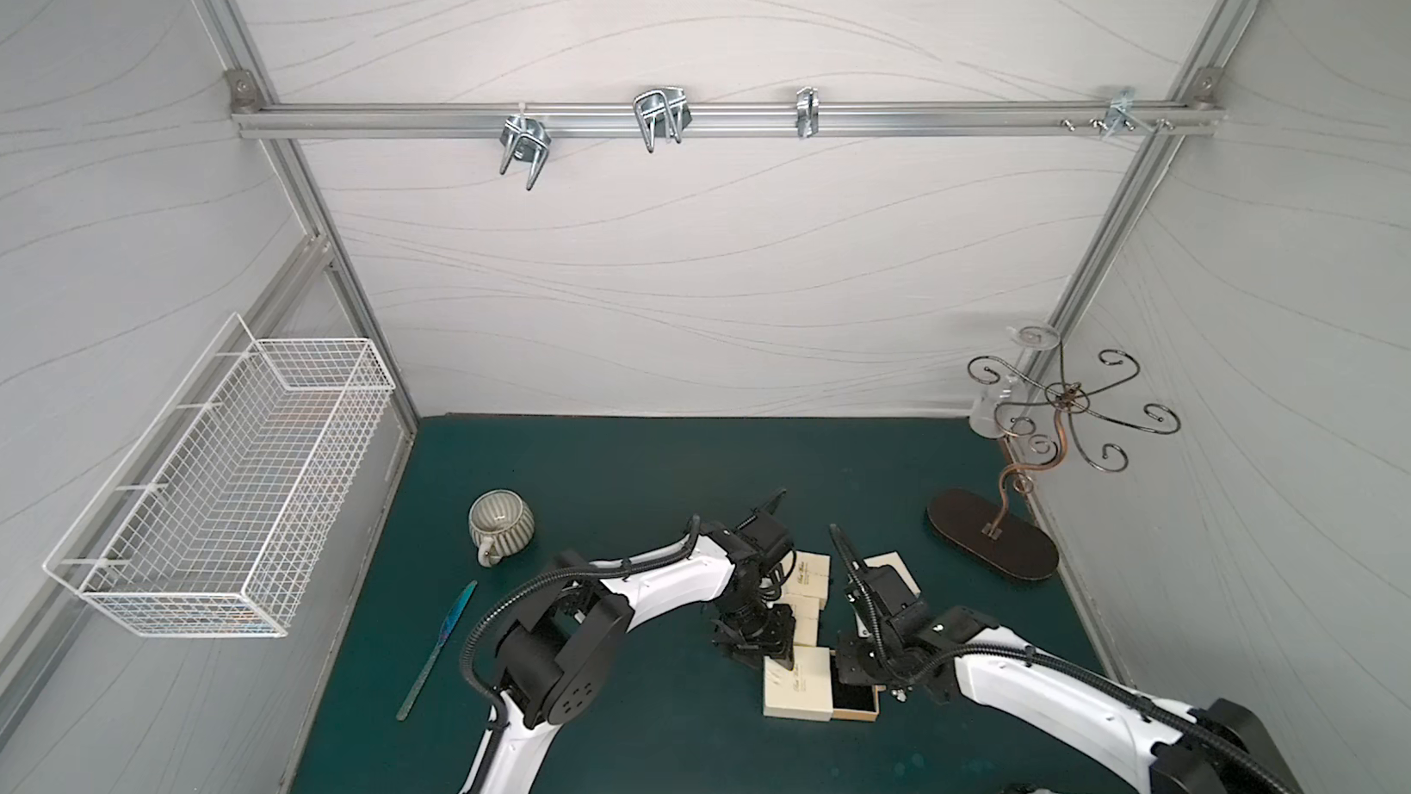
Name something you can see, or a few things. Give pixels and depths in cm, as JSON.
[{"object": "grey ribbed ceramic mug", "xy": [501, 518], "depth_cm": 107.4}, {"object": "metal jewelry tree stand", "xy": [1045, 403], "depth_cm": 82.4}]
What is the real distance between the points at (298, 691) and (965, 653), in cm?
88.0
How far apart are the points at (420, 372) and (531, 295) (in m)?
0.288
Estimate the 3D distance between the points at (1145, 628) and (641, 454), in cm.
85.9
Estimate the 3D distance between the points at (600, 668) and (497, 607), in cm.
11.7
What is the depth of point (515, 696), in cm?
56.6
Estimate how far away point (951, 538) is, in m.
1.050
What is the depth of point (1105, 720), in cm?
48.4
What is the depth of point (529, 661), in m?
0.544
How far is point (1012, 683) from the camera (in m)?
0.551
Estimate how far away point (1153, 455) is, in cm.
77.8
